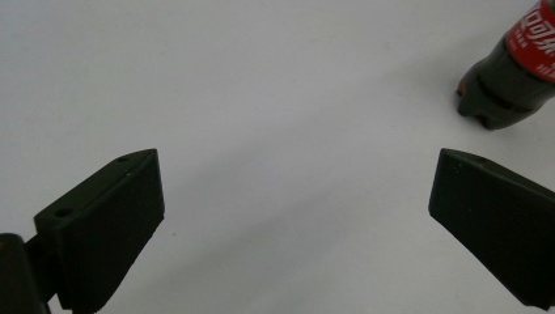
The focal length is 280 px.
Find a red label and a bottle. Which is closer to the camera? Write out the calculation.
Red label: pixel (530, 37), depth ≈ 20.4 cm
Bottle: pixel (505, 88), depth ≈ 22.5 cm
Depths: 20.4 < 22.5
Closer to the camera: red label
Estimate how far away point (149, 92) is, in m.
0.232
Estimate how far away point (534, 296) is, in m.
0.067
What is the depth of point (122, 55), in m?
0.247
